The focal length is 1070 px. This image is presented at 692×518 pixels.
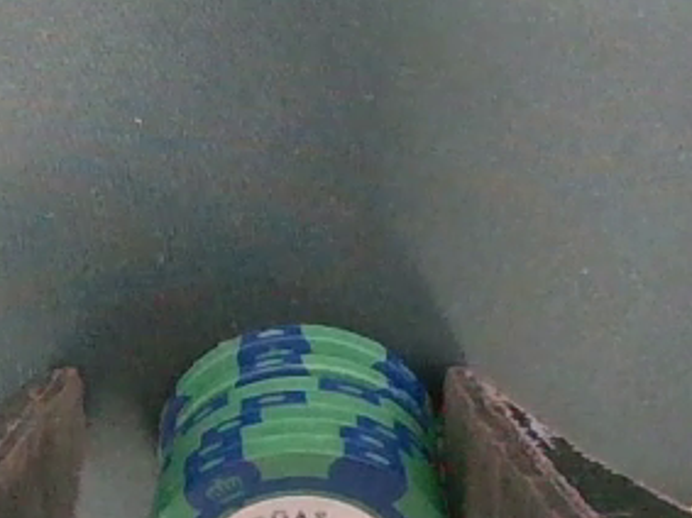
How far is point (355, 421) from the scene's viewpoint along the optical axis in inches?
5.17

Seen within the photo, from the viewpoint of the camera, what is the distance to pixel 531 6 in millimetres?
128

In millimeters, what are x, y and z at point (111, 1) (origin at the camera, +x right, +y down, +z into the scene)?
(-28, -30, 124)

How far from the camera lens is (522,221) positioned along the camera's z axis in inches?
5.53

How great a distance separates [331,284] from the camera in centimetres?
14.3

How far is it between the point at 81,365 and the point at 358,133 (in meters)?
0.051

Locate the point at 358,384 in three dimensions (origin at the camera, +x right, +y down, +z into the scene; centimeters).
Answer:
(0.1, 1.6, 13.9)

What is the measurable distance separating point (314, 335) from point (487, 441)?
30 mm

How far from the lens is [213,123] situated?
0.132 meters

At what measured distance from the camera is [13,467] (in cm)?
10.5

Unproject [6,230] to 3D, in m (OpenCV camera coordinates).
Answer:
(-0.045, -0.004, 0.136)

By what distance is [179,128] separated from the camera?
0.131 m

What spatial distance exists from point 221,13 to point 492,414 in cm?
5.8

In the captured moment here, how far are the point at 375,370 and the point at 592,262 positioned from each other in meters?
0.032

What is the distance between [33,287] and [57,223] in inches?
0.41

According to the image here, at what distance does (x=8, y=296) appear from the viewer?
0.141 meters

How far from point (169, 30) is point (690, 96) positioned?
0.064 m

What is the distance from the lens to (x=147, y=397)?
0.150 meters
